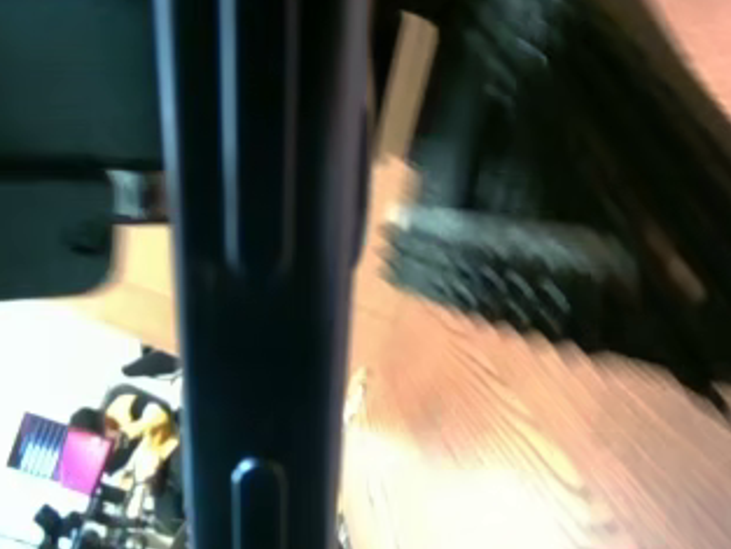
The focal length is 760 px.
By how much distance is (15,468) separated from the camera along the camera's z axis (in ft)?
9.866

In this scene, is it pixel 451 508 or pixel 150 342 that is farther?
pixel 150 342

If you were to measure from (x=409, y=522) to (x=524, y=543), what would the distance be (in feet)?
0.597

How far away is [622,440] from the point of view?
1.577 feet

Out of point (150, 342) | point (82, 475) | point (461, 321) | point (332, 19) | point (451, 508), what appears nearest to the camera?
point (332, 19)

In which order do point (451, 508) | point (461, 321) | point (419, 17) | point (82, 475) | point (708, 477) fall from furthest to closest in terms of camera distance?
point (82, 475)
point (461, 321)
point (451, 508)
point (708, 477)
point (419, 17)

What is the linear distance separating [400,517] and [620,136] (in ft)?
2.198

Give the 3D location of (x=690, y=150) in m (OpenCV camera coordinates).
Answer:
(0.035, -0.014, 0.087)

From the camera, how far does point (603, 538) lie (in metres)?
0.462

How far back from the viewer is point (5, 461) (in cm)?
300.5

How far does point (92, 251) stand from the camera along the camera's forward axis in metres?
0.108

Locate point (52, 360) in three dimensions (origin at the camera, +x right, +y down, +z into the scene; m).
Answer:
(-1.446, 0.399, 3.352)

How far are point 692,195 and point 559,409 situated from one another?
489 millimetres

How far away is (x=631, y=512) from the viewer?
450mm

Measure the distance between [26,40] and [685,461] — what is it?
420 millimetres

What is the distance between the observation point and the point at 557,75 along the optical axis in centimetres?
10.1

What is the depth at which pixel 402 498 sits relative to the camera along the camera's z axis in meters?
0.727

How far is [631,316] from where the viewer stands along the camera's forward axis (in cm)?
9.3

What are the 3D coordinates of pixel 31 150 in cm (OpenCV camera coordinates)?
(-4.6, -1.7, 9.9)

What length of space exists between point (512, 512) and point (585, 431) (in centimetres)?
8.6

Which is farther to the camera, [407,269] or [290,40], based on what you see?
[407,269]
